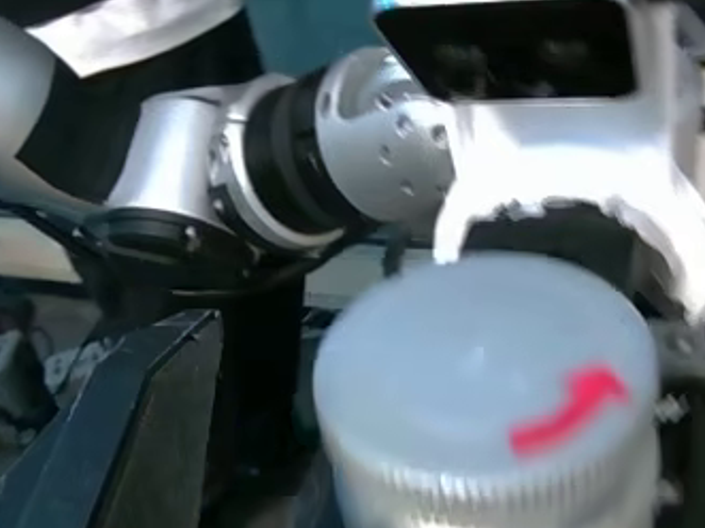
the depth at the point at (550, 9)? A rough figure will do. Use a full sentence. The point at (550, 9) has a depth from the camera of 15 cm.
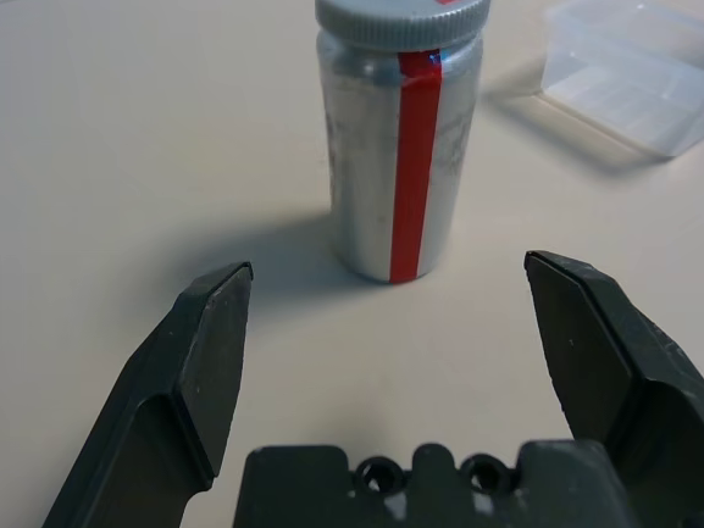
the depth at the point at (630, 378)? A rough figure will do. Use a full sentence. The point at (630, 378) has a depth from the camera of 8 cm.
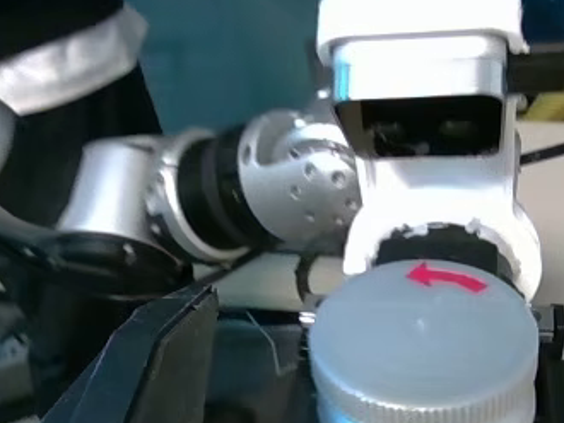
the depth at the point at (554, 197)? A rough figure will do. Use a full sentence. The point at (554, 197) has a depth from the camera of 56 cm.
